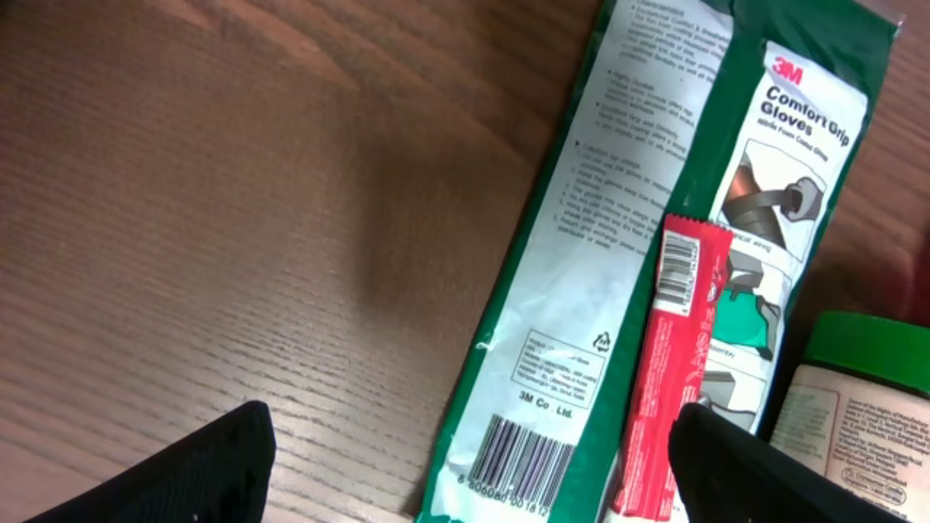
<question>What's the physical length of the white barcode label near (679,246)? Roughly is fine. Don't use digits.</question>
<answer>three centimetres</answer>
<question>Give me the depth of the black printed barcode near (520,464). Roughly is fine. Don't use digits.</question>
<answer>nineteen centimetres</answer>
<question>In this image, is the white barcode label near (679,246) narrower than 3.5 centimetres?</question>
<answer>yes</answer>
